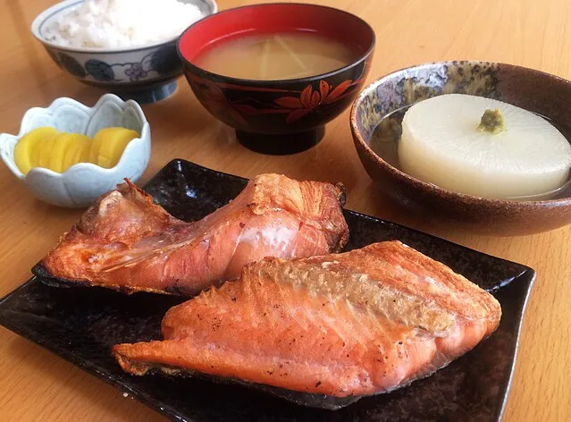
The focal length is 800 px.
How far does the miso soup at (x=277, y=56) lie from the point of view of this shot? In mm, please. Roughly is fine. Leave out the unit.
474
I need to know which is larger in reality, the grilled salmon fillet at (x=324, y=324) or the bowl foot base at (x=281, y=141).
grilled salmon fillet
Quick question, how long is the miso soup at (x=277, y=56)? In mm, please. Roughly is fine. Leave out the unit.
96
Give me the longest visible dimension of the takuan pickle at (x=71, y=148). In mm, please. Roughly is fine. Leave out the unit.
69
